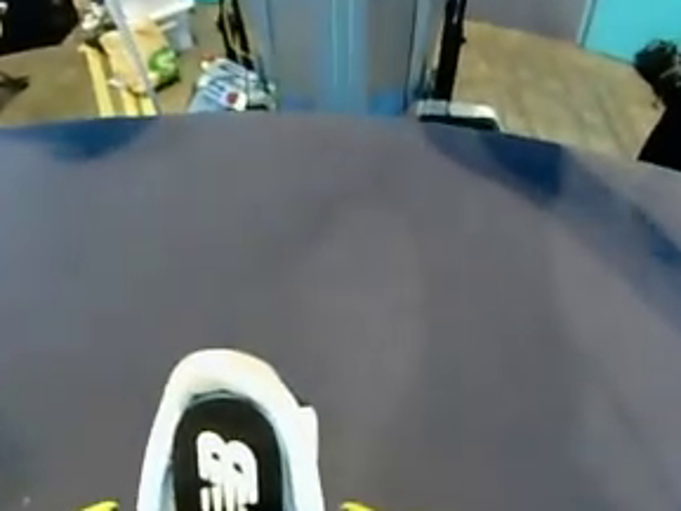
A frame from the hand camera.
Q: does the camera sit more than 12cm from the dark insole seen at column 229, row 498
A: Yep
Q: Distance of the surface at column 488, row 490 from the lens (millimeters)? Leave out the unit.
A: 296
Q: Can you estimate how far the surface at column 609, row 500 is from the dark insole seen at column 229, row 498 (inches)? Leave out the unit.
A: 10.6
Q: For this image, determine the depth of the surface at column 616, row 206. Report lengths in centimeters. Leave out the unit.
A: 45.4
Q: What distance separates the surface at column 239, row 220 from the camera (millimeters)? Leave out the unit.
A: 414
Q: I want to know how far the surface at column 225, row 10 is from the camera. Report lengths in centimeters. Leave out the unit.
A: 113.9
